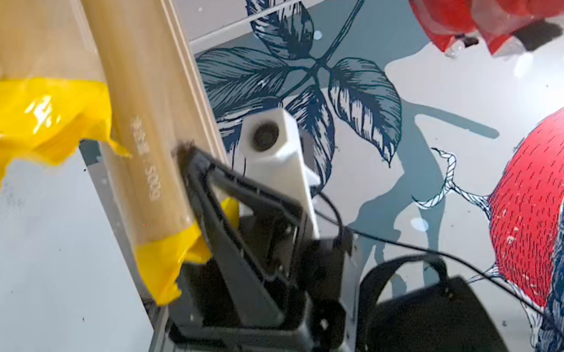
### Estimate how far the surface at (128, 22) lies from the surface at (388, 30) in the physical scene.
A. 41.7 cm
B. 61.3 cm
A

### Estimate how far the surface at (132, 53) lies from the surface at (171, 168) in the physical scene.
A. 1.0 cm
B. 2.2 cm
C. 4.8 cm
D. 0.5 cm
C

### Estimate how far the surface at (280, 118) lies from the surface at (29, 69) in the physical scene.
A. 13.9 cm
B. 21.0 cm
B

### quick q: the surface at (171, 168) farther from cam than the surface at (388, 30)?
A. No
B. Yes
A

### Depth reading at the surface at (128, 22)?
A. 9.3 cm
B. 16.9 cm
B

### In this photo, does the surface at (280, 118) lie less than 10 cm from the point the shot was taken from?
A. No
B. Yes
A

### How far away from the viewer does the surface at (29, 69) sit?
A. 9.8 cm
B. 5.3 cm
A

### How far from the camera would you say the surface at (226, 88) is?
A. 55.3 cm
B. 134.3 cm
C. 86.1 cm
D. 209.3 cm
A

